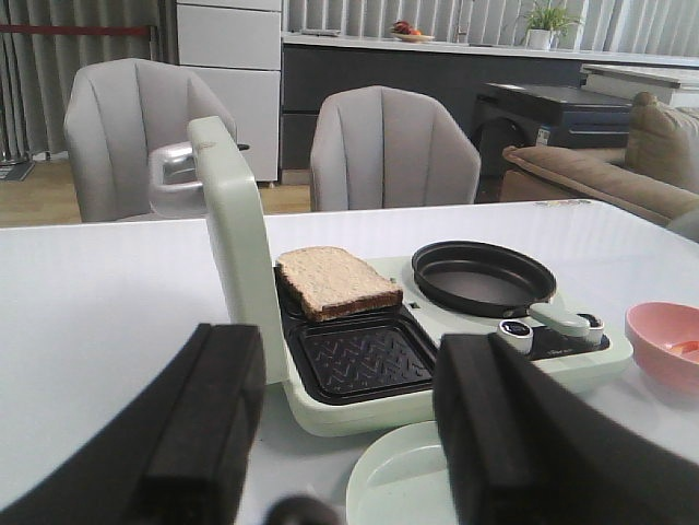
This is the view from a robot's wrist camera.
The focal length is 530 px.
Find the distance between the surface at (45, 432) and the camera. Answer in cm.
approximately 45.4 cm
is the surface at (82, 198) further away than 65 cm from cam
yes
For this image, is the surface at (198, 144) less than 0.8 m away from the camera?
yes
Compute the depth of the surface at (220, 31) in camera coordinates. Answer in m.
approximately 3.024 m
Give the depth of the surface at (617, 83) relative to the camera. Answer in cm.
approximately 240.2 cm
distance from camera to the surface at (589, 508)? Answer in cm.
approximately 6.9 cm
